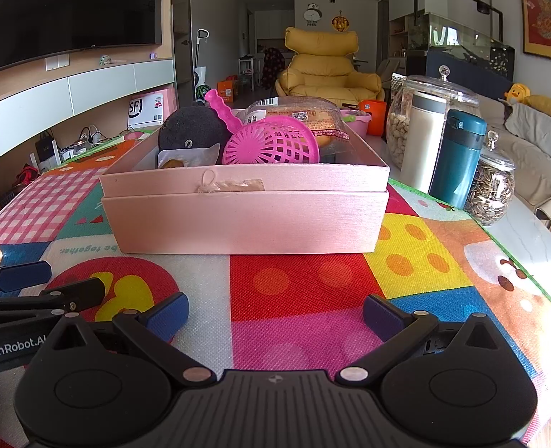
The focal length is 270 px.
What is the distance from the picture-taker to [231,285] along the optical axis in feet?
0.542

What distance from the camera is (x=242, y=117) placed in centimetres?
23.5

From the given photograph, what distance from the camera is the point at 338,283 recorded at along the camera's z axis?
166 millimetres

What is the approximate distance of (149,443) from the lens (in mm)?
31

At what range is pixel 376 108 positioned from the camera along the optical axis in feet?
2.708

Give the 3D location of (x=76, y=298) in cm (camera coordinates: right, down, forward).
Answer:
(-11.9, 4.3, 12.1)

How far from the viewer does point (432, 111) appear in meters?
0.375

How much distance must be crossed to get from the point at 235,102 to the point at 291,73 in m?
2.228

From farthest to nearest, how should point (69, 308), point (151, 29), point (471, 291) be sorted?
1. point (151, 29)
2. point (471, 291)
3. point (69, 308)

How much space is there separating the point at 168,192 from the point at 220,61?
4398 mm

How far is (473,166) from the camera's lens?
11.92 inches

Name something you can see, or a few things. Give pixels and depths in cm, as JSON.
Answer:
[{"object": "plush toy", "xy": [193, 129], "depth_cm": 22.6}, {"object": "play mat", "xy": [301, 278], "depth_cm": 17.1}, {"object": "pink box", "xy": [243, 220], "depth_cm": 17.2}]

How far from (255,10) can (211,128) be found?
20.417ft

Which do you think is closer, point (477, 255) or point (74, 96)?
point (477, 255)

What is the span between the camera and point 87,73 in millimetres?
888

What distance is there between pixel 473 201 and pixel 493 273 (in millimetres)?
295

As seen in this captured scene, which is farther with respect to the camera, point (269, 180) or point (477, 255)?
point (477, 255)

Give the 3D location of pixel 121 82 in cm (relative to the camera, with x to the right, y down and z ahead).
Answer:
(-87.3, -81.3, 117.4)
